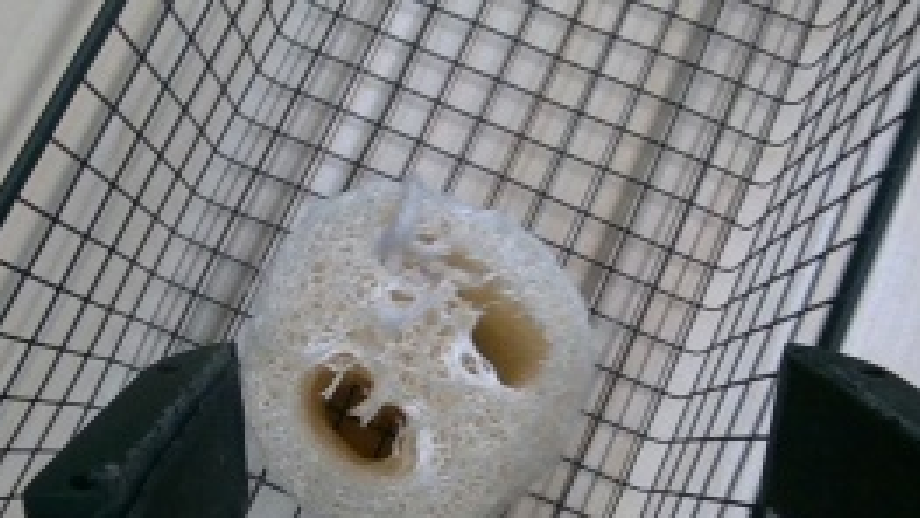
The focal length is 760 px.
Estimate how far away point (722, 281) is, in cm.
21.3
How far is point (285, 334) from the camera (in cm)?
12.6
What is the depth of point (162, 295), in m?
0.212
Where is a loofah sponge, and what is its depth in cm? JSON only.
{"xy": [418, 344], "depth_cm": 13.0}
